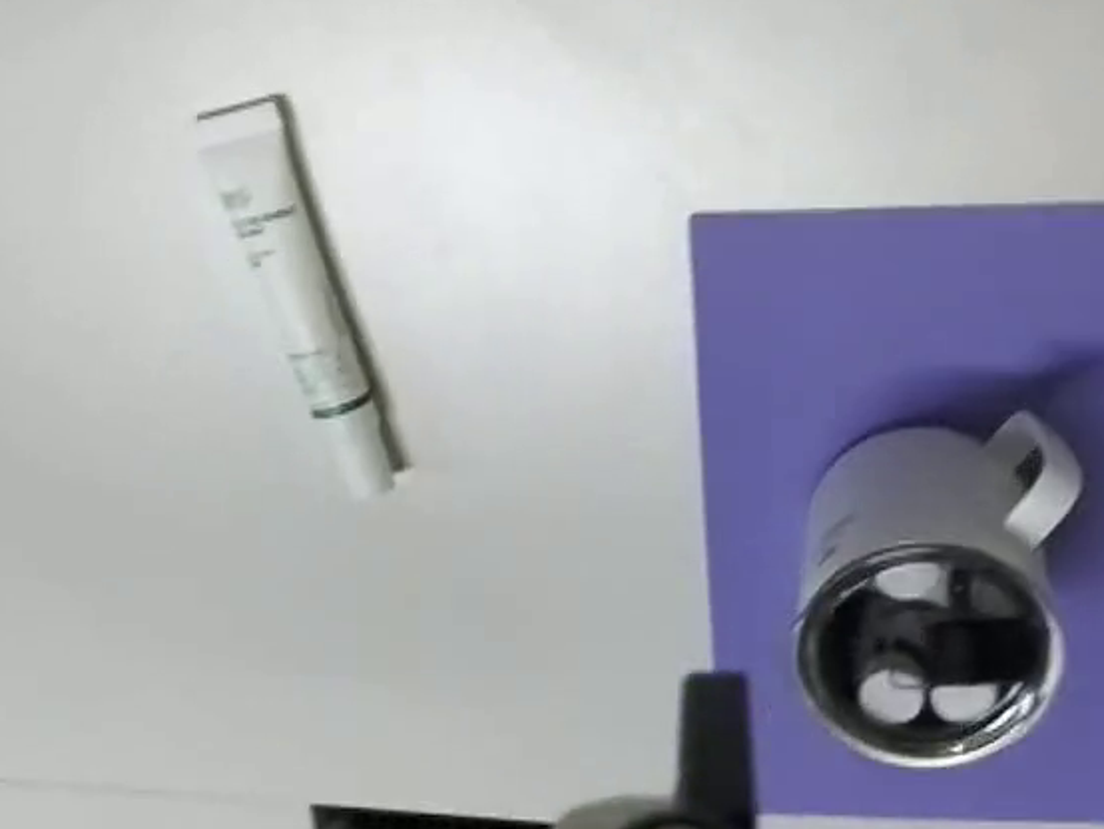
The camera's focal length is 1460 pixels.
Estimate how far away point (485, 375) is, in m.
0.542
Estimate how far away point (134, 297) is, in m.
0.540
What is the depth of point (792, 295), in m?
0.513
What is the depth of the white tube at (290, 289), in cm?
50.6
